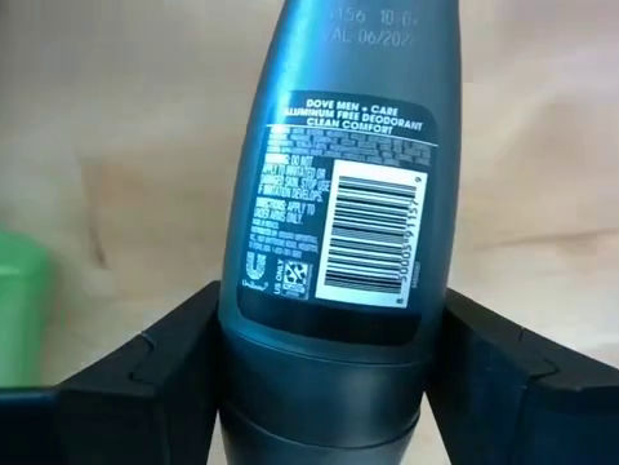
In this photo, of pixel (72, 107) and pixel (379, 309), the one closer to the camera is pixel (379, 309).
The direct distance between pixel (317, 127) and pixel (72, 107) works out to 7.8 cm.
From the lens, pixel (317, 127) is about 7.4 cm away.
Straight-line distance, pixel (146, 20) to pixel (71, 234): 6.4 cm.
